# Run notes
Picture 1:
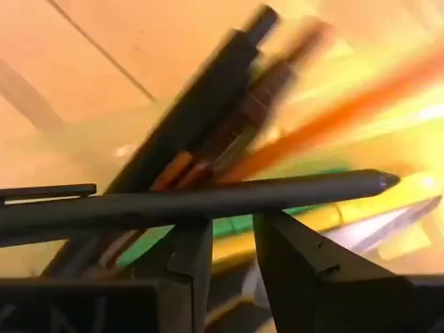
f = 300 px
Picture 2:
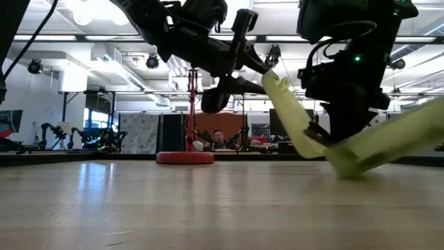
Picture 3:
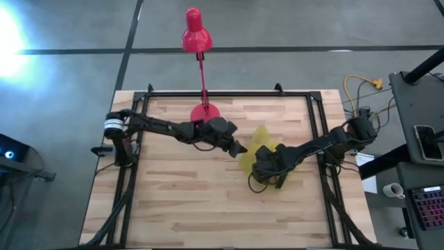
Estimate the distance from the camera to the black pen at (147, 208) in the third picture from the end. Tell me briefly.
Maybe 8.3 cm.
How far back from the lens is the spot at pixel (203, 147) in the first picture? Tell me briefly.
Somewhere near 10.0 cm.
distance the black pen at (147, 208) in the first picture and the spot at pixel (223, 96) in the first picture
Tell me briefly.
It's about 4.4 cm.
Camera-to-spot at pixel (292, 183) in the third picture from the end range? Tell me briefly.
Its depth is about 9.8 cm.
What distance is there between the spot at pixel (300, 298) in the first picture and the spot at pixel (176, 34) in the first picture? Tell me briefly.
Around 12.3 cm.
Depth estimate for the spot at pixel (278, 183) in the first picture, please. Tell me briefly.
Around 9.7 cm.
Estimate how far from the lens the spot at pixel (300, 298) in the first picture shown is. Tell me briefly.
6.9 cm, roughly.
